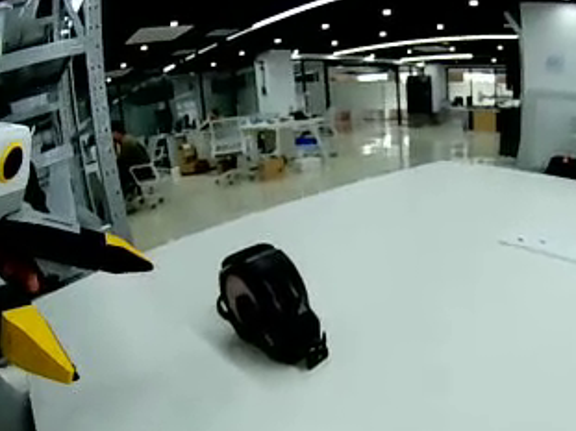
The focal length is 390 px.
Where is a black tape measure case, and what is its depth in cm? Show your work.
Location: (262, 287)
Edge pixels: (241, 250), (288, 363)
Size in pixels = √((288 − 241)² + (363 − 250)²) = 122 px
Physical size ≈ 9.9 cm
Depth = focal length × physical size ÷ size in pixels = 390 × 9.9 ÷ 122 = 31.6 cm
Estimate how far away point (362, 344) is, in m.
0.330
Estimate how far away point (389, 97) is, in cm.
504.2
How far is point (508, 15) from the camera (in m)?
4.082
